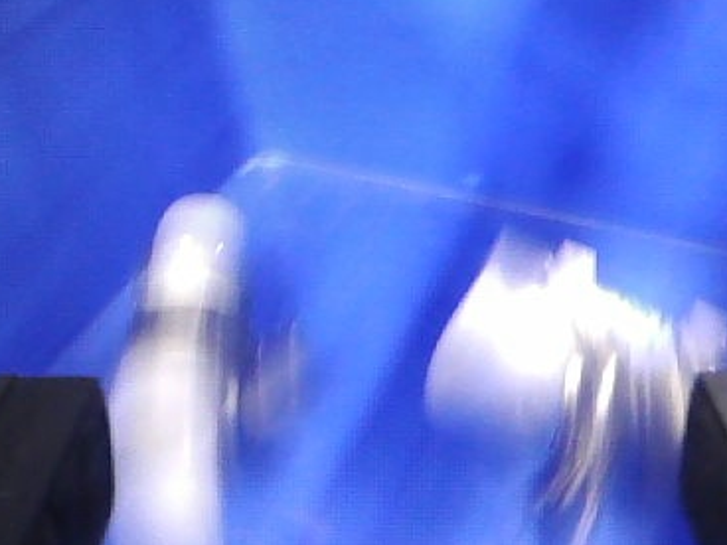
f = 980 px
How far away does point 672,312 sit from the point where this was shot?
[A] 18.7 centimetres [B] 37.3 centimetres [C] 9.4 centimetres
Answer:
[B]
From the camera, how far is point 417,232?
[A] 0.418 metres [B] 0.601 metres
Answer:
[A]
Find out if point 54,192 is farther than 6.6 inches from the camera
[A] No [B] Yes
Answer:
[B]
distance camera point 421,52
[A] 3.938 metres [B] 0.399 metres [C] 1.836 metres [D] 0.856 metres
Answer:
[B]
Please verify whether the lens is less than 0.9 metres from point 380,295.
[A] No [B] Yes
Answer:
[B]
